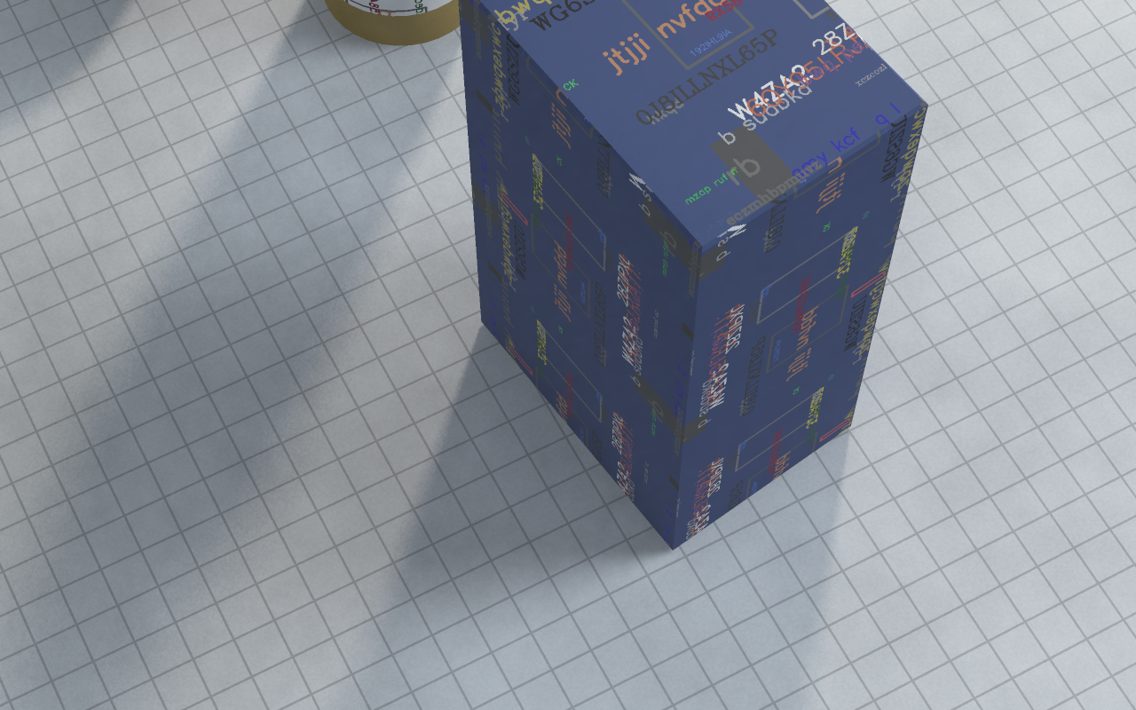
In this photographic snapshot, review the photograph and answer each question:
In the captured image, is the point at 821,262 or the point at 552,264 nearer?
the point at 821,262

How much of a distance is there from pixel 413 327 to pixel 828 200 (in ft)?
0.595

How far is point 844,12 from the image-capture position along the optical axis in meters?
0.698

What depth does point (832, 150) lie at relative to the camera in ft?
1.593

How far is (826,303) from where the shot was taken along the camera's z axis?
544 millimetres

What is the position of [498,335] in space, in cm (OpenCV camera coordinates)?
(-2.0, -0.6, 63.8)

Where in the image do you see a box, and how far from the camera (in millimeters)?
(685, 228), 476 millimeters

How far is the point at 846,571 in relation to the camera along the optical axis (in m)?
0.609

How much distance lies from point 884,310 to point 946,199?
43mm

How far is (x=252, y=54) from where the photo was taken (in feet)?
2.266

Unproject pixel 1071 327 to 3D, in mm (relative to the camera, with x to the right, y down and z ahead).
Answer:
(143, -8, 645)

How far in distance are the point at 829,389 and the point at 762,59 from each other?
0.407 feet

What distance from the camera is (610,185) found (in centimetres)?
49.8

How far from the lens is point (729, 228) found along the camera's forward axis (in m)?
0.476

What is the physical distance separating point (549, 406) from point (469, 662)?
3.09 inches

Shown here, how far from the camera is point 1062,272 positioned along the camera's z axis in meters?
0.653

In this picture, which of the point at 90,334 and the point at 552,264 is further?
the point at 90,334

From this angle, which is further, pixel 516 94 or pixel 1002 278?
pixel 1002 278
